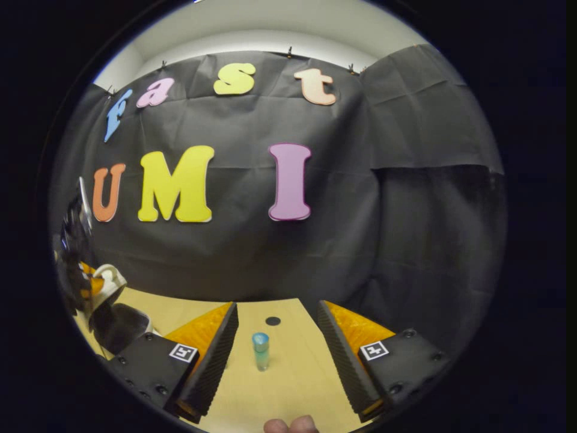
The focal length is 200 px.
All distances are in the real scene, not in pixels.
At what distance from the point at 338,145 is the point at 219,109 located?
1.757 feet

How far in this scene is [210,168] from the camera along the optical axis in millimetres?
685

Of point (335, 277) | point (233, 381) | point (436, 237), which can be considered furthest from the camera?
point (335, 277)

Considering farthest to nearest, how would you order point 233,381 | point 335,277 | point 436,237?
point 335,277, point 436,237, point 233,381

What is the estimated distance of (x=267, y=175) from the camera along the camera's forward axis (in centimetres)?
73.0

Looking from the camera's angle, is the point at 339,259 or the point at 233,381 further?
the point at 339,259

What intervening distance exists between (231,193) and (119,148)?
24.18 inches

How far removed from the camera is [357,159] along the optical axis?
854mm

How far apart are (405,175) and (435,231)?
11.77 inches

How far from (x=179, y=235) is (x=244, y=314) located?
436 millimetres

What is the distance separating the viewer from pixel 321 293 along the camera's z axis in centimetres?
83.2

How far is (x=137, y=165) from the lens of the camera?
0.64 metres

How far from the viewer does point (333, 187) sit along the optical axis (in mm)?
820

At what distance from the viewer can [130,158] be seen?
0.62 m

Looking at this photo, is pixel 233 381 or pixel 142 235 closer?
pixel 233 381

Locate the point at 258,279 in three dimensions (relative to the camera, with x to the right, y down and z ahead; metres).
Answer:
(-0.119, 0.292, 0.764)

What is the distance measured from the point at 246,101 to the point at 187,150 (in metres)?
0.34

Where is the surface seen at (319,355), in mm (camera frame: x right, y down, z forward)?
(104, 462, 445)

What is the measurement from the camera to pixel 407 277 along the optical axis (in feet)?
2.33

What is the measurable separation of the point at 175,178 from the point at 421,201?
0.98m

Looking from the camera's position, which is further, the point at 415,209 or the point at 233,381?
the point at 415,209

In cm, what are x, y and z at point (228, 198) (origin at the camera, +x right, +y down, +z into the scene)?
(-22.0, -7.9, 71.1)

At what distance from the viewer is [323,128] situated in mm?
763
